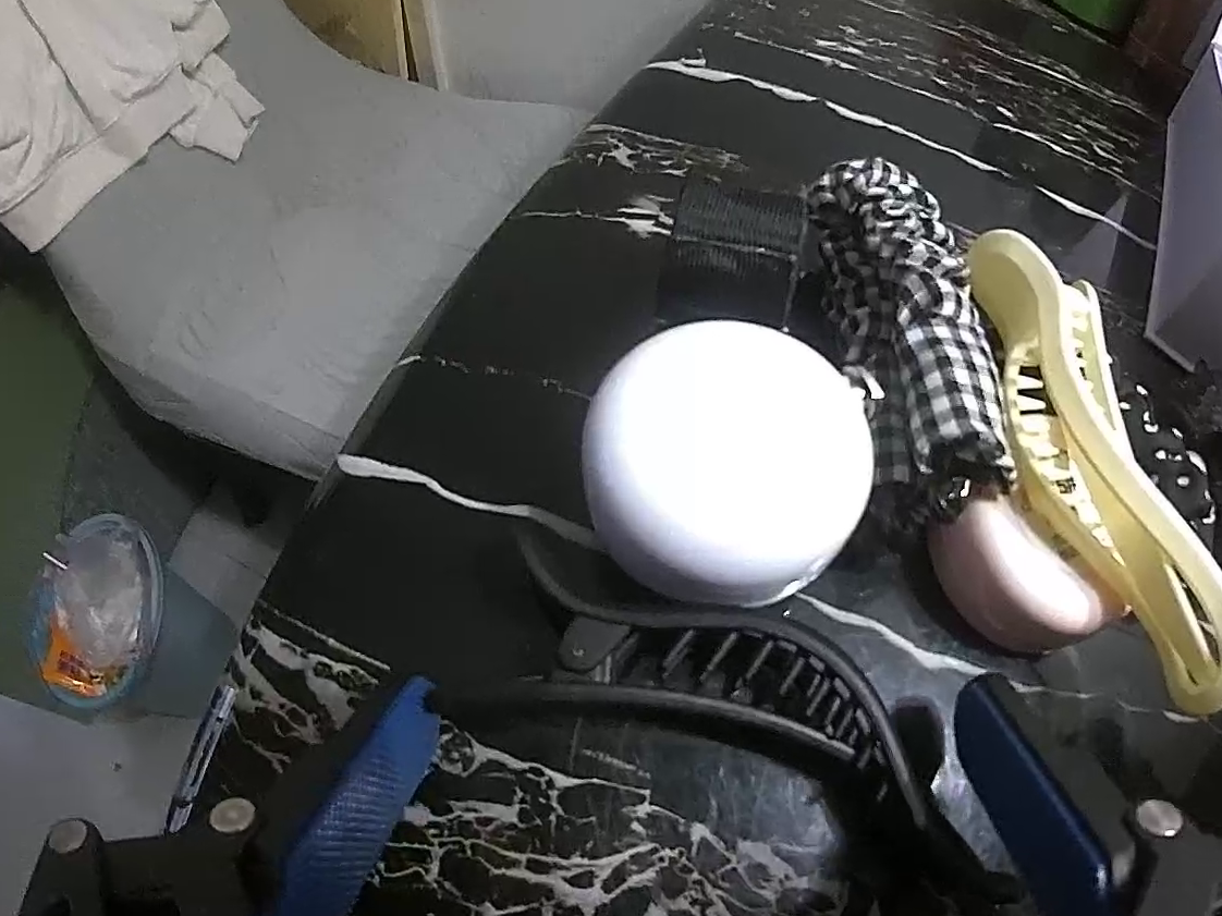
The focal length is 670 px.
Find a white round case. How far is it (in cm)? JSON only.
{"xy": [728, 465], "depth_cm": 10.3}
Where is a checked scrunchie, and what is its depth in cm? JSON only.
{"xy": [913, 307], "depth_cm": 12.8}
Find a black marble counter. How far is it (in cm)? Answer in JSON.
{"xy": [831, 68], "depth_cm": 23.2}
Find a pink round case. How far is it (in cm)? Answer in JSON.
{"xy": [1011, 579], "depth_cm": 11.4}
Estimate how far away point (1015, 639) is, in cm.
12.2
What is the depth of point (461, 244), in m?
0.544
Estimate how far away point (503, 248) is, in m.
0.169
